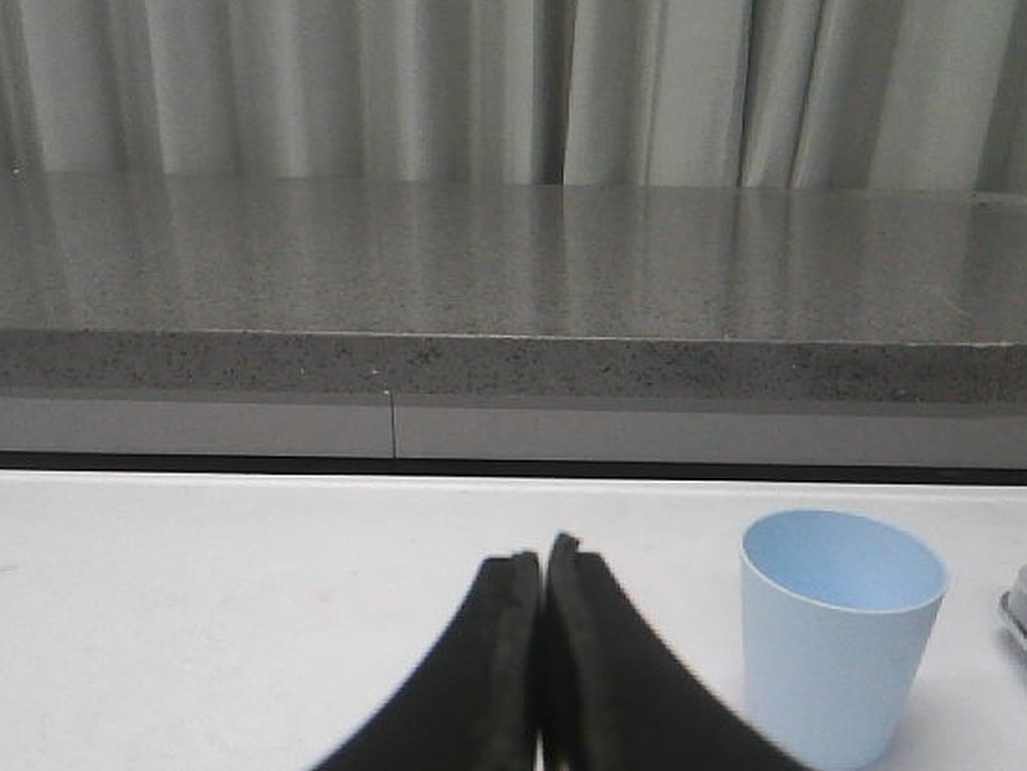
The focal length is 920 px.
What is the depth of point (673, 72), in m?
1.09
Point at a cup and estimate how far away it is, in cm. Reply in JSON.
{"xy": [837, 638], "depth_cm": 33.4}
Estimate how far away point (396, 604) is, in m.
0.47
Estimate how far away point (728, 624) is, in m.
0.46
